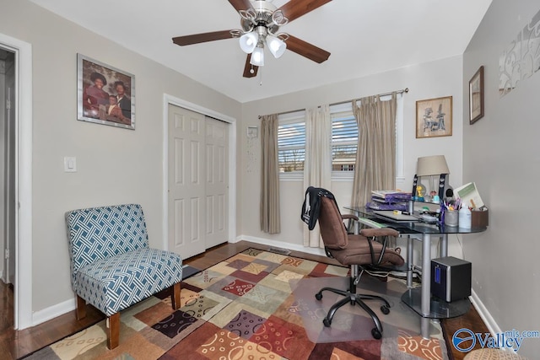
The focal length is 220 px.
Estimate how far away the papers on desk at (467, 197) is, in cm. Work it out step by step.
Edge pixels: (464, 184), (475, 209)
Real span ≈ 24.0 cm
Span in pixels = √((475 − 464)² + (209 − 184)²) = 27 px
Depth = focal length × real span / span in pixels = 220 × 24.0 / 27 = 195.6 cm
